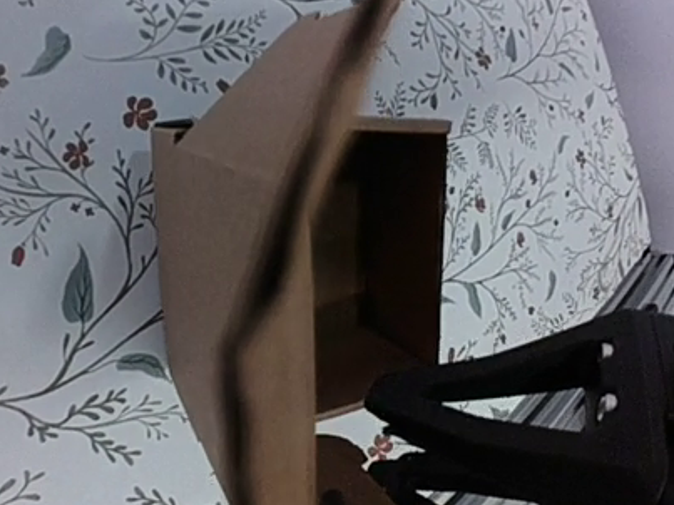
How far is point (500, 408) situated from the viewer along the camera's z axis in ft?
1.32

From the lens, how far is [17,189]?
20.7 centimetres

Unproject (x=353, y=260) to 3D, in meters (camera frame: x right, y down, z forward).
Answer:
(0.008, 0.004, 0.278)

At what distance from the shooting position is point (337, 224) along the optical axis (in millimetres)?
275

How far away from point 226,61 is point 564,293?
347mm

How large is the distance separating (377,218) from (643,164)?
1.783ft

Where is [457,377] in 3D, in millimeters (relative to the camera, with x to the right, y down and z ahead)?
(33, 34, 151)

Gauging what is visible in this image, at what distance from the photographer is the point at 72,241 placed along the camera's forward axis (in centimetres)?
22.2

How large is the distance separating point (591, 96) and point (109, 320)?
1.676 ft

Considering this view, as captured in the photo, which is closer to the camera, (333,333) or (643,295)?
(333,333)

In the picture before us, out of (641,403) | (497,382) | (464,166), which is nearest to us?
(641,403)

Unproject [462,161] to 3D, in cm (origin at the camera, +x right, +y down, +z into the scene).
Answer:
(8.7, -6.3, 38.6)

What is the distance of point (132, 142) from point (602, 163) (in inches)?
18.65

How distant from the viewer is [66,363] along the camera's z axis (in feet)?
0.71

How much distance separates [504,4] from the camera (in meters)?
0.44

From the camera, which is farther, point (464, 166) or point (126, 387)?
point (464, 166)

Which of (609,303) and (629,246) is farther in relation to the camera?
(629,246)

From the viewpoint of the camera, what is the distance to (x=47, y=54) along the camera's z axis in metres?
0.21

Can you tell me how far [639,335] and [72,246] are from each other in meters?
0.21

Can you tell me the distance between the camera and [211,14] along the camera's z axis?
10.51 inches

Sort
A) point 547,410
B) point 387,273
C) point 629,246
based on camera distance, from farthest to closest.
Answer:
1. point 629,246
2. point 547,410
3. point 387,273

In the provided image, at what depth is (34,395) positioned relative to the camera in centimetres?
20.7

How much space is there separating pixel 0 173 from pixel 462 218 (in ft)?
0.94
